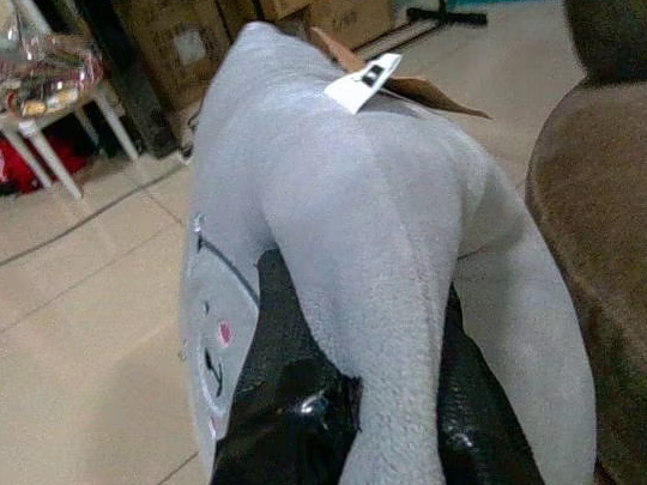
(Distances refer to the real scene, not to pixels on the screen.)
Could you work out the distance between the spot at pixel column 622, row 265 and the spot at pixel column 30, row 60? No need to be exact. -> 133 cm.
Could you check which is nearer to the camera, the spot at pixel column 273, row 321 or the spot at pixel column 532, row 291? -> The spot at pixel column 273, row 321.
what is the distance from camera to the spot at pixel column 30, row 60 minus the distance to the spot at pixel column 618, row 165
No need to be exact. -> 85 cm.
